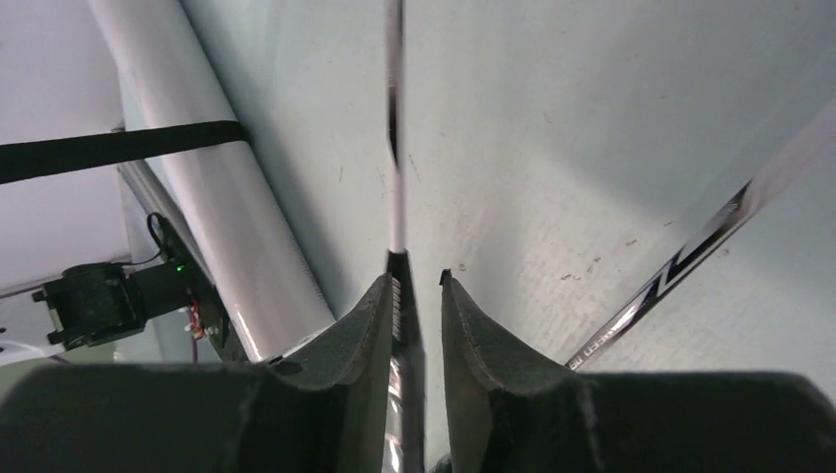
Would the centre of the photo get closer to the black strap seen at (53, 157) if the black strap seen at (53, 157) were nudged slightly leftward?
No

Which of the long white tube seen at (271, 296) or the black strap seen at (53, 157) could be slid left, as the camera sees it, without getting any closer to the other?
The black strap

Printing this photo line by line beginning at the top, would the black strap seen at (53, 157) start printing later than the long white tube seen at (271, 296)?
No

